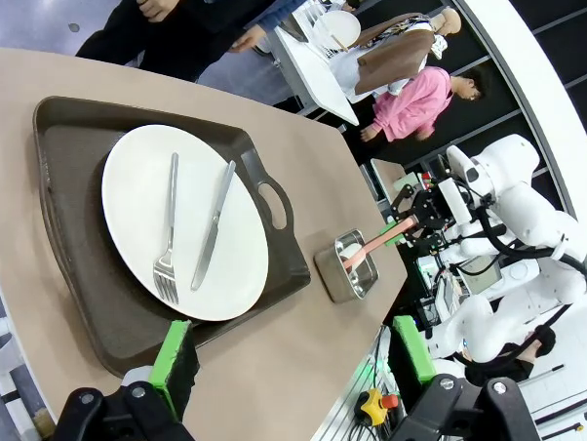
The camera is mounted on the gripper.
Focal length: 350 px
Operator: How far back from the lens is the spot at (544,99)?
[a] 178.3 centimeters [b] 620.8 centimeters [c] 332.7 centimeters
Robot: [c] 332.7 centimeters
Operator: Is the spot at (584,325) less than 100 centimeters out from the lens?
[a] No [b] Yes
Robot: [a] No
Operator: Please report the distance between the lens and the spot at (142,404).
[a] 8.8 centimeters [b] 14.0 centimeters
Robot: [a] 8.8 centimeters
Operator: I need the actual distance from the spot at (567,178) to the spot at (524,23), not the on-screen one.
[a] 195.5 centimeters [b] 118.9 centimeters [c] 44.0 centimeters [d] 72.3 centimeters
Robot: [a] 195.5 centimeters
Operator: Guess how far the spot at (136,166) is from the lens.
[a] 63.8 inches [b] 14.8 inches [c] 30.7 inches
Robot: [b] 14.8 inches
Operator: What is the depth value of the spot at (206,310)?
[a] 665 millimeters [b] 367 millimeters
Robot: [b] 367 millimeters
